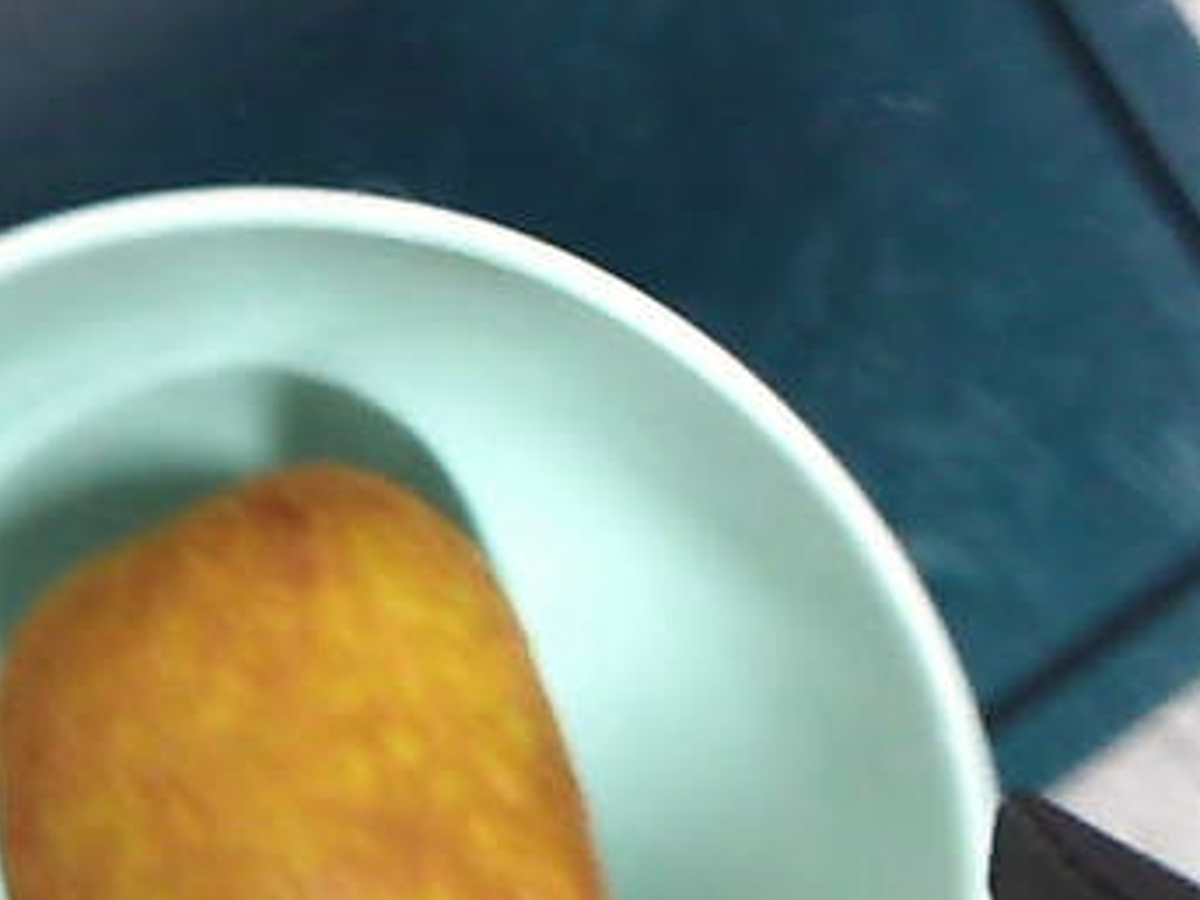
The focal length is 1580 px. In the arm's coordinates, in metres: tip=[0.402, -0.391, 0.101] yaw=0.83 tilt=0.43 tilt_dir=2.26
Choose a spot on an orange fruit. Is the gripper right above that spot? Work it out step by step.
Orange fruit: pixel (302, 880)
Where the gripper would land: (408, 806)
Error right in the picture ≈ -0.009 m
Error up in the picture ≈ -0.006 m
Picture right, in the arm's axes = (cos(yaw), sin(yaw)) = (cos(0.83), sin(0.83)) = (0.675, 0.738)
Picture up, in the arm's axes = (-sin(yaw), cos(yaw)) = (-0.738, 0.675)
Move = error right * picture right + error up * picture up = -0.009 * (0.675, 0.738) + (-0.006) * (-0.738, 0.675) = (-0.002, -0.011) m
Goal = tip + move = (0.402, -0.391) + (-0.002, -0.011) = (0.400, -0.402) m
Length of the move = sqrt((-0.002)^2 + (-0.011)^2) = 0.011 m
Lined up (within 0.02 m)? 0.011 < 0.02, so yes
